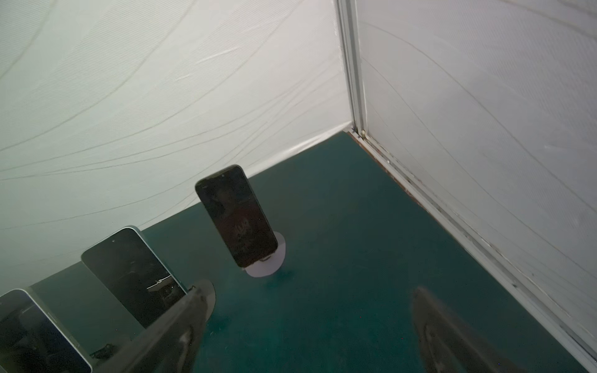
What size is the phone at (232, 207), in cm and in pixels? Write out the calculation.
Actual size ≈ 14.5 cm
Endpoints: (215, 173), (259, 260)
Apparent size = sqrt((259 - 215)^2 + (260 - 173)^2) = 97 px
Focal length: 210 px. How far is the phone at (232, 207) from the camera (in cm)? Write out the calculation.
Distance from the camera = focal length * actual size / apparent size = 210 * 14.5 / 97 = 31.4 cm
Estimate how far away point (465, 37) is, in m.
0.254
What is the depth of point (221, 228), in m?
0.317
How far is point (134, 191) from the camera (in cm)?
50.0
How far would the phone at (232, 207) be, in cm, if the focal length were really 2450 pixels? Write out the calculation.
Distance from the camera = focal length * actual size / apparent size = 2450 * 14.5 / 97 = 366.2 cm
